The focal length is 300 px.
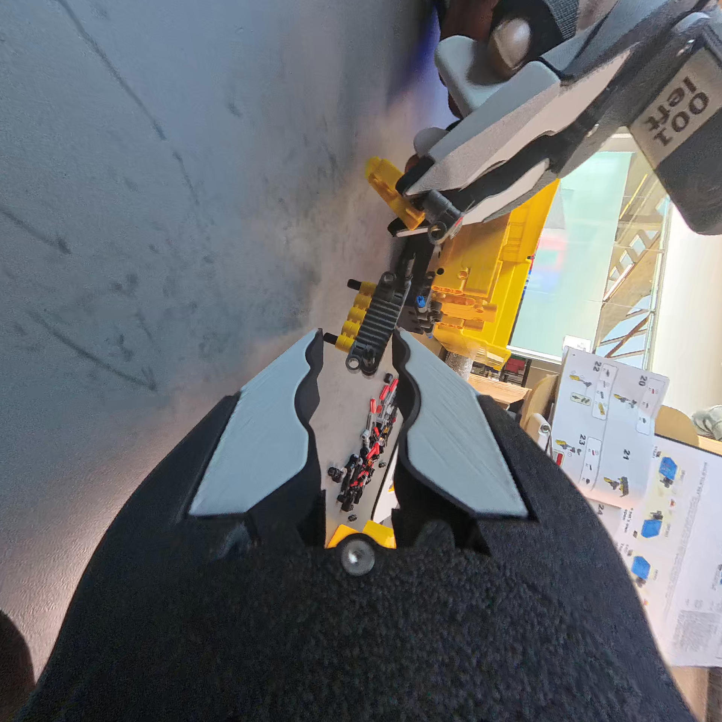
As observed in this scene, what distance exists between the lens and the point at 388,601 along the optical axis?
4.6cm

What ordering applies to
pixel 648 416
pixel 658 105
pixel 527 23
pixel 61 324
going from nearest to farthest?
pixel 61 324 < pixel 527 23 < pixel 658 105 < pixel 648 416

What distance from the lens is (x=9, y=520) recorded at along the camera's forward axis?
0.07 m

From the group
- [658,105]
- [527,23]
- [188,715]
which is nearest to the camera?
[188,715]

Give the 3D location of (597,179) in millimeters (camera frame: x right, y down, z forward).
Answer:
(3617, -2783, 4636)

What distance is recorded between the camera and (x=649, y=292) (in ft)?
13.39

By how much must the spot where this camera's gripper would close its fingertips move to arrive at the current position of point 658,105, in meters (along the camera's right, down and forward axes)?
(0.158, -0.122, 0.009)

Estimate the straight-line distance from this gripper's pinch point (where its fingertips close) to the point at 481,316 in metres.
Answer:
0.13

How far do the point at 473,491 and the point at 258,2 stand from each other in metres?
0.15

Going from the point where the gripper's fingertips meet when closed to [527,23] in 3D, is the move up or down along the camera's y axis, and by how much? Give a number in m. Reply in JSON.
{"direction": "up", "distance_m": 0.115}

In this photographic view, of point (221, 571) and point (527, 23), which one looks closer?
point (221, 571)

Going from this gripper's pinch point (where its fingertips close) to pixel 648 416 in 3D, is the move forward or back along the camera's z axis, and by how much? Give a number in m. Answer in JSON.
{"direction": "forward", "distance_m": 0.229}

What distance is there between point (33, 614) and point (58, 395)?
0.195 ft

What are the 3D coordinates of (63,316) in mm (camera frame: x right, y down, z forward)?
(-67, -10, 69)

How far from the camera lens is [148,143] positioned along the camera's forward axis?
75 mm

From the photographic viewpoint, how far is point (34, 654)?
81mm

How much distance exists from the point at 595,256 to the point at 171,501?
18.650 feet

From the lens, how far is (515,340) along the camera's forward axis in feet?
13.86

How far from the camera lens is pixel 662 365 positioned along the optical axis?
3431 millimetres

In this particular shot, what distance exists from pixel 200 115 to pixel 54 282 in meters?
0.06

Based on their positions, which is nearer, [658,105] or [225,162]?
[225,162]

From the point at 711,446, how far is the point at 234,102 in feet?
10.39

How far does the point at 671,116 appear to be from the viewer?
0.515 feet

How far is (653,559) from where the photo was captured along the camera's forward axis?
0.39 metres

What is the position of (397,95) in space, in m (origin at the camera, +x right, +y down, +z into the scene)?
(0.021, -0.154, 0.176)

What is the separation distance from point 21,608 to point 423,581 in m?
0.10

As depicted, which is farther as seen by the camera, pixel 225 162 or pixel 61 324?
pixel 225 162
